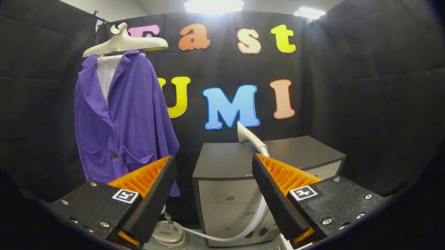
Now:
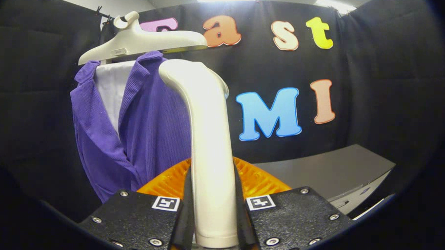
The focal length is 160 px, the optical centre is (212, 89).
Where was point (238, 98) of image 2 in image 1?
[205, 92]
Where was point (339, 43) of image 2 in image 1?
[302, 47]
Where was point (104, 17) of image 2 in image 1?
[99, 20]
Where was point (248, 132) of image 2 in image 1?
[212, 121]
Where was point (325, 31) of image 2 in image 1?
[289, 37]
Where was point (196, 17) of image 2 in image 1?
[175, 25]
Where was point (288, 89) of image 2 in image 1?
[248, 86]
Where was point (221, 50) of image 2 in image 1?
[193, 53]
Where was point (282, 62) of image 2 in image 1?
[245, 64]
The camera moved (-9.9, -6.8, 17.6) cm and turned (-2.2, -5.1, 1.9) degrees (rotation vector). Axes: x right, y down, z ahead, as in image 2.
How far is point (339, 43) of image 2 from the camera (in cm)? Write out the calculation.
Match in image 1: (302, 47)
Lens distortion: too large to triangulate
Depth by eye ~ 82.1 cm
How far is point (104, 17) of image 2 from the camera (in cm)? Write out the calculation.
Match in image 1: (99, 20)
Lens distortion: too large to triangulate
Depth by eye ~ 102.9 cm
